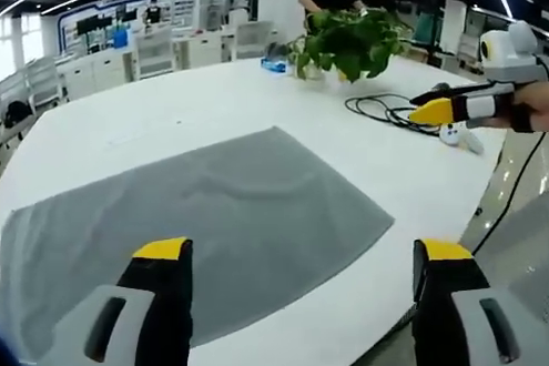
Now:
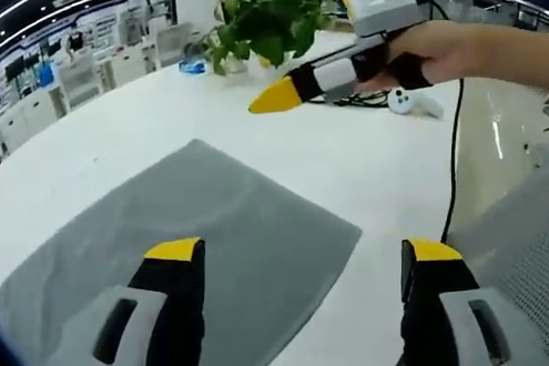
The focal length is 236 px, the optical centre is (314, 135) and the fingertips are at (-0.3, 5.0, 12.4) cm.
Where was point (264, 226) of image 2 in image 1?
[318, 204]
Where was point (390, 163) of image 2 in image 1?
[430, 180]
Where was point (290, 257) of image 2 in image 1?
[334, 228]
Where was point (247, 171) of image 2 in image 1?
[316, 160]
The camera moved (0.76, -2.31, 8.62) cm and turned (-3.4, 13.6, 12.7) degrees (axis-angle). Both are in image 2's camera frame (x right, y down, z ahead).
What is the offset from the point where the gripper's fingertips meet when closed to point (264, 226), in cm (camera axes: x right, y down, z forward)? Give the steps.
In image 1: (318, 204)
Lens distortion: too large to triangulate
Depth ≈ 25.8 cm
Right of the camera ≈ -5.8 cm
Down from the camera ≈ 10.7 cm
Offset = (right, down, depth) - fingertips = (-5.8, 10.7, 25.8) - (-0.3, 5.0, 12.4) = (-5.5, 5.7, 13.4) cm
Would the fingertips close on that exact spot? no
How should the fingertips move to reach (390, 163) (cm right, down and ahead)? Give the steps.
In image 1: (430, 180)
Lens distortion: too large to triangulate
Depth ≈ 36.2 cm
Right of the camera ≈ 12.3 cm
Down from the camera ≈ 4.5 cm
Offset = (right, down, depth) - fingertips = (12.3, 4.5, 36.2) - (-0.3, 5.0, 12.4) = (12.6, -0.5, 23.8) cm
Would the fingertips close on that exact spot? no
